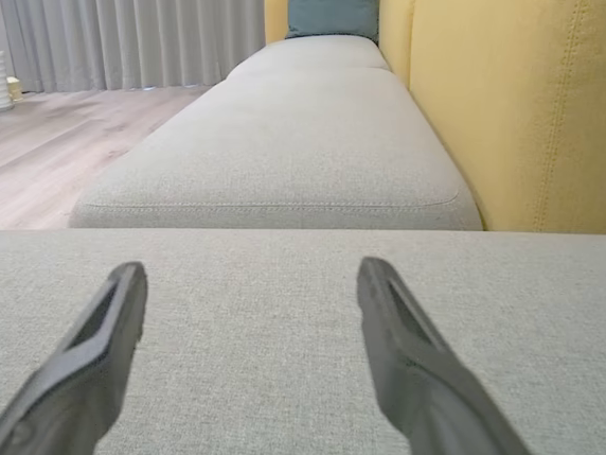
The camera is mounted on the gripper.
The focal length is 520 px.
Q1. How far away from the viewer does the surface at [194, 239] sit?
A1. 47.2 cm.

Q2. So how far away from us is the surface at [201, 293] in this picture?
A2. 36.3 cm.

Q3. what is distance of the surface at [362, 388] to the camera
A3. 27.5 cm.

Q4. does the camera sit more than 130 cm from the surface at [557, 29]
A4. No.

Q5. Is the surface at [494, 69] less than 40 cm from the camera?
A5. No.

